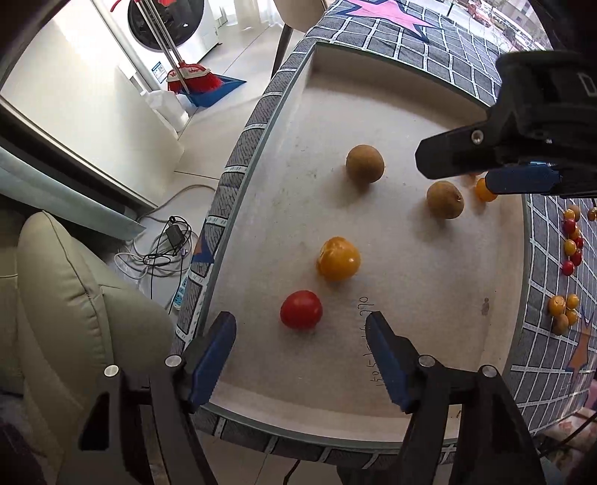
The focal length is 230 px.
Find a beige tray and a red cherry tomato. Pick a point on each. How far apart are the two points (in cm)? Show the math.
Beige tray: at (444, 282), depth ~ 14.1 cm
Red cherry tomato: at (301, 310), depth ~ 12.1 cm
Difference across the image ~ 10.3 cm
Depth difference = 14.1 - 12.1 = 2.0 cm
Straight-line distance = sqrt(difference across the image**2 + depth difference**2) = sqrt(10.3**2 + 2.0**2) = 10.5 cm
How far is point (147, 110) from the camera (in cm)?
49.9
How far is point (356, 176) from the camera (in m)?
0.137
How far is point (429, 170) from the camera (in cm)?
8.6
